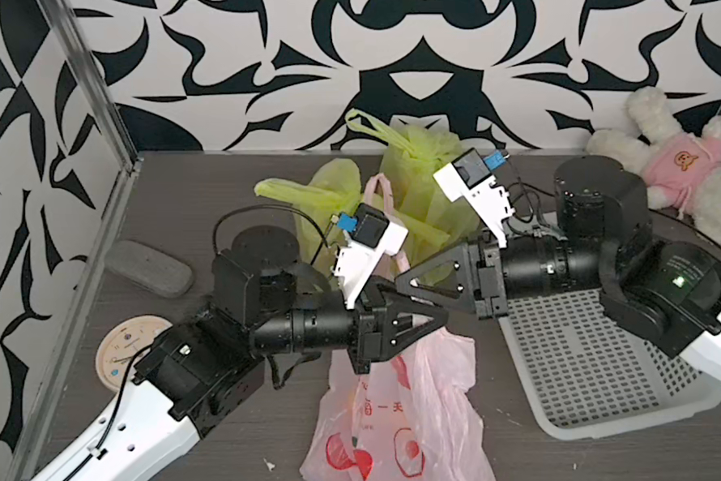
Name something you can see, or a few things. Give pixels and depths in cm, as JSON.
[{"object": "grey oval stone", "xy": [166, 276], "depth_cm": 100.8}]
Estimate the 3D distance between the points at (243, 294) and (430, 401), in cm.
24.5
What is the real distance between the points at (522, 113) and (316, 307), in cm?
77.8
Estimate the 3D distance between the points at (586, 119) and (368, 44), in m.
0.463
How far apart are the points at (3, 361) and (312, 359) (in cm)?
57.0
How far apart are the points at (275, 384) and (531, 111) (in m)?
0.822
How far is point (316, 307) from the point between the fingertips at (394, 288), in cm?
7.5
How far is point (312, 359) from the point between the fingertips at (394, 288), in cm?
11.6
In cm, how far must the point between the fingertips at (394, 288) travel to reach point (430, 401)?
13.4
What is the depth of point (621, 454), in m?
0.863
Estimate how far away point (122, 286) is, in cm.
102.5
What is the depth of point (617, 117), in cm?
120.1
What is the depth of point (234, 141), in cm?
124.3
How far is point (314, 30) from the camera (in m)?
1.068
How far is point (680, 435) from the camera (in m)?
0.780
